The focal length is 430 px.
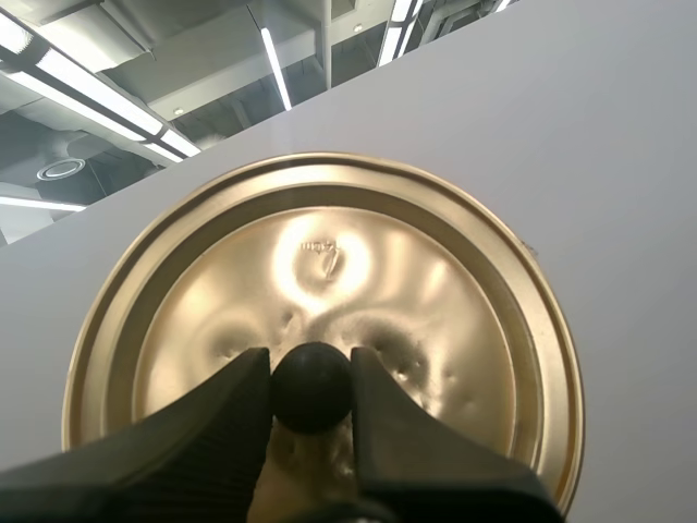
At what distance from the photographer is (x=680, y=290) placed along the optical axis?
0.550 ft

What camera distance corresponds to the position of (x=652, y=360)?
0.531ft

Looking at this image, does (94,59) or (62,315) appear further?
(94,59)

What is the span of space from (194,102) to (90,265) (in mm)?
343

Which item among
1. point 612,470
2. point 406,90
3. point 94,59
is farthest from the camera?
point 94,59

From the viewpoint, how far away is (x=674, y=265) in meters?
0.170

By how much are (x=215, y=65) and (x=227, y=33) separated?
0.037 m

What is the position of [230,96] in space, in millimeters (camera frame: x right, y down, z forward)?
(-138, -180, 463)

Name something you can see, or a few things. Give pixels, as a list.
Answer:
- gold lid [436, 326]

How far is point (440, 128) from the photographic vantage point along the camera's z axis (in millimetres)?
184

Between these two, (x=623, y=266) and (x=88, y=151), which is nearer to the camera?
(x=623, y=266)

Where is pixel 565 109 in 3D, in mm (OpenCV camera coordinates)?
(94, -68, 188)

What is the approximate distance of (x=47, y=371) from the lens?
161mm

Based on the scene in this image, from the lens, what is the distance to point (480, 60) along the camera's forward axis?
0.631 feet

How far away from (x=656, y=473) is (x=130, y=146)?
1.693ft

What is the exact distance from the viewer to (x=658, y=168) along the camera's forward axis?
180 millimetres

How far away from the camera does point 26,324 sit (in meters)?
0.167

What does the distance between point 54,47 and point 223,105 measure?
160 millimetres
